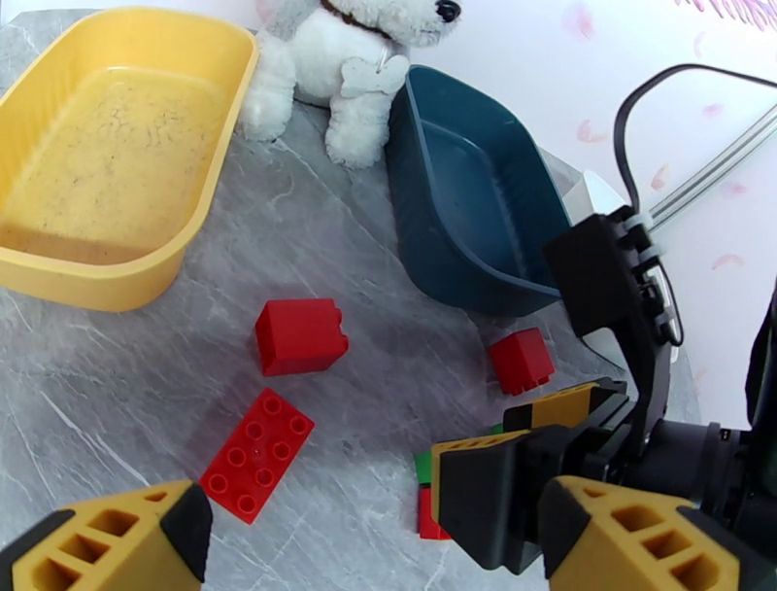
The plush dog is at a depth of 24 cm.
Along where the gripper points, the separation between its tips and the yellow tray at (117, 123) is 21 cm.
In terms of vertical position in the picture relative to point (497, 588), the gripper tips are further up.
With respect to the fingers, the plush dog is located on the left.
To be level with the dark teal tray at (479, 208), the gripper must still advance 32 cm.
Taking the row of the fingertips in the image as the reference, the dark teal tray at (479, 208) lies above it.
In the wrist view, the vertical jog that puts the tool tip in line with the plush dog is 13 cm up.
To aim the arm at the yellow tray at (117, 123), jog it 19 cm to the left and 10 cm up.
